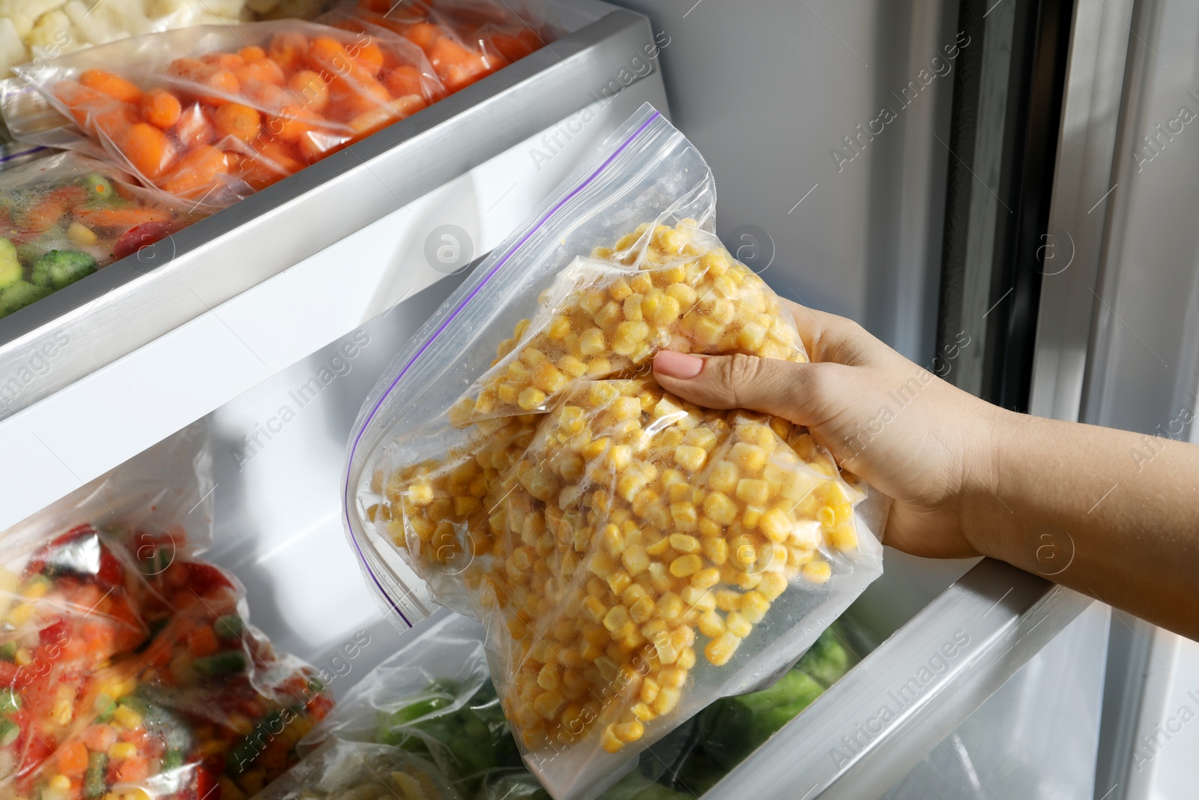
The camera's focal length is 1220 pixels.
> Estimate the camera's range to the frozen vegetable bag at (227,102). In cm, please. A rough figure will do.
61
